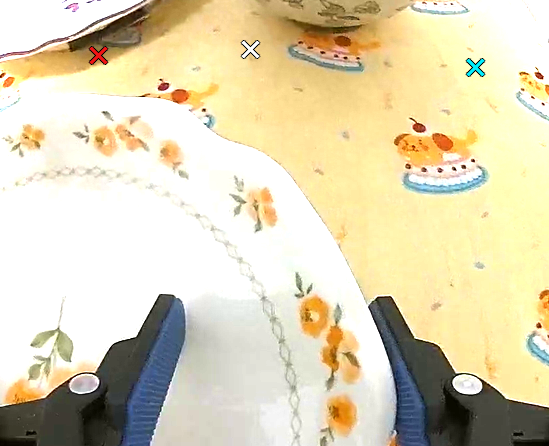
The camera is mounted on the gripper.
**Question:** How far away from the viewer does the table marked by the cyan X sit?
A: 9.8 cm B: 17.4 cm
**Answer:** B

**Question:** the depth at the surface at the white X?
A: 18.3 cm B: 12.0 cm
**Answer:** A

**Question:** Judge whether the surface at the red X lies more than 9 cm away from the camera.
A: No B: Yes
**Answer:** B

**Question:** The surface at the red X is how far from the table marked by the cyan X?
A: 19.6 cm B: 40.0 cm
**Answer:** A

